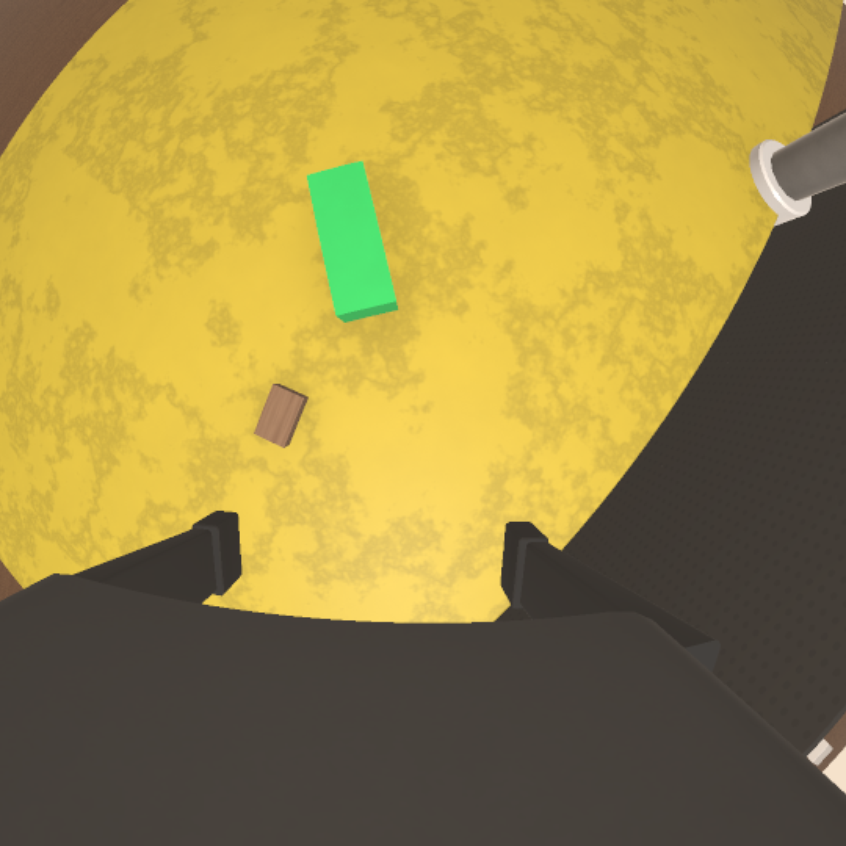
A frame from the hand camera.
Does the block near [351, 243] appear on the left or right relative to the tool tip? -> left
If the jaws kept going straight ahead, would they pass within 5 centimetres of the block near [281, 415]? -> no
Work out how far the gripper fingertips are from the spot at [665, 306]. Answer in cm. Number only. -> 32
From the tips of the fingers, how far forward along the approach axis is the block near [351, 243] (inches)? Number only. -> 5
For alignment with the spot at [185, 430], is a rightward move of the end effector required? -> no
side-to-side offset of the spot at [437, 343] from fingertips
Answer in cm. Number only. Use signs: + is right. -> 4
